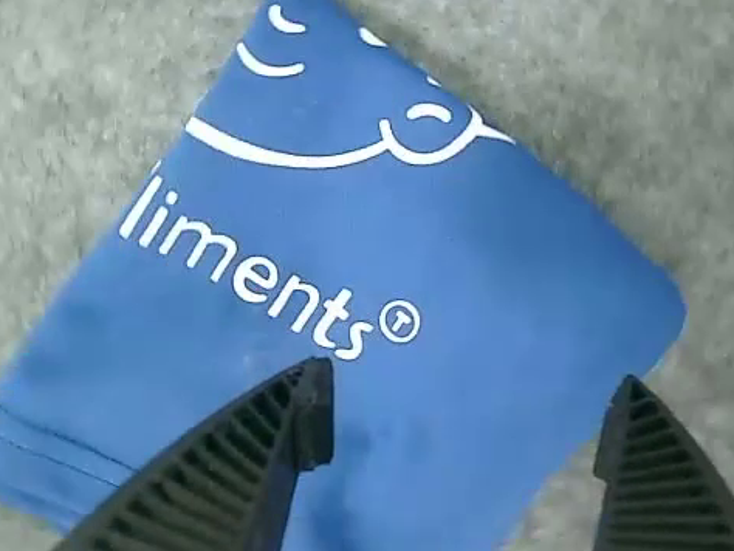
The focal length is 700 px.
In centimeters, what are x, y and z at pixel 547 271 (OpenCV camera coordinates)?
(5.5, -0.1, 21.2)

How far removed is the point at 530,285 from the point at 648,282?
0.035 metres

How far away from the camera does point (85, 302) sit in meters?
0.223

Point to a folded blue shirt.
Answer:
[338,361]

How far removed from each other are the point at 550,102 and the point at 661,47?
0.119 feet

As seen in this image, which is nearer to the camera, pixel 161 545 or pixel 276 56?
pixel 161 545

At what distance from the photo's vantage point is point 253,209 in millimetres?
217

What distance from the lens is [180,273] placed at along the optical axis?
221mm

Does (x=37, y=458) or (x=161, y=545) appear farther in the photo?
(x=37, y=458)

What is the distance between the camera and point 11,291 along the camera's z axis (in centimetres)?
22.6

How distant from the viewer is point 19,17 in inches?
8.47

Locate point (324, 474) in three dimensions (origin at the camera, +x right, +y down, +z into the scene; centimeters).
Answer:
(-1.4, 6.4, 22.6)

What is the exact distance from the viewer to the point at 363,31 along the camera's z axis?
0.208m

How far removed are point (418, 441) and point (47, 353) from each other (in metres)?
0.121

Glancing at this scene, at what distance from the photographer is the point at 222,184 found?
0.711ft

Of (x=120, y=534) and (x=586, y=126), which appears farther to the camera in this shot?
(x=586, y=126)

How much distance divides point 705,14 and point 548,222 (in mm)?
76

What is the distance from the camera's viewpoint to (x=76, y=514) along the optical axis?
0.232m
